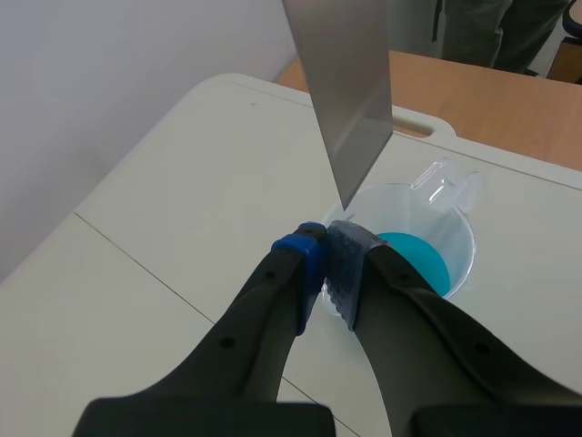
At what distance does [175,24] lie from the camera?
593 millimetres

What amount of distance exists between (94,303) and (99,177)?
30.4 cm

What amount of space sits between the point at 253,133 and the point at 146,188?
140mm

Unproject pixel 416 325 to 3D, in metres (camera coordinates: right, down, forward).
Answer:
(0.023, 0.019, 0.068)

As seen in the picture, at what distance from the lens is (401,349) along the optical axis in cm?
7.4

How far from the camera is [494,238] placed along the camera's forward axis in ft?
0.930

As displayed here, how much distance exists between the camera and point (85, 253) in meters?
0.391

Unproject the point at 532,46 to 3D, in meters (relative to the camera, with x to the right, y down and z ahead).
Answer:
(0.727, -0.544, 1.079)

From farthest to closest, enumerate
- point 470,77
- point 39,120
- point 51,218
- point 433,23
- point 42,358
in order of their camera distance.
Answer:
point 433,23 → point 470,77 → point 51,218 → point 39,120 → point 42,358

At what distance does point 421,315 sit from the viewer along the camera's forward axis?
0.217 ft

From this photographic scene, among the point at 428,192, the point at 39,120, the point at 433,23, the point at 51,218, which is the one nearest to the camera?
the point at 428,192

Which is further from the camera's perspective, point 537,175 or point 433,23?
point 433,23

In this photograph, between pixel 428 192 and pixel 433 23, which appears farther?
pixel 433 23

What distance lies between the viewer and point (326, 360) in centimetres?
27.0

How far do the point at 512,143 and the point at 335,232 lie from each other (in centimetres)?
59.6

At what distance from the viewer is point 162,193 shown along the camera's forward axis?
1.337 feet

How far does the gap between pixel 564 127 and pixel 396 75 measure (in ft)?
1.022

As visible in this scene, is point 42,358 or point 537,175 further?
point 42,358

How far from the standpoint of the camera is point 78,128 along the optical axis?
20.96 inches

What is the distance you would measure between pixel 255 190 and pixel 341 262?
281 millimetres

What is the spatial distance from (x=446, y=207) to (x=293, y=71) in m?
0.725

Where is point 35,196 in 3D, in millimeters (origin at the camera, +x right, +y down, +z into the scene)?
(-378, -43, 519)

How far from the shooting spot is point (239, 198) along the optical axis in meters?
0.374
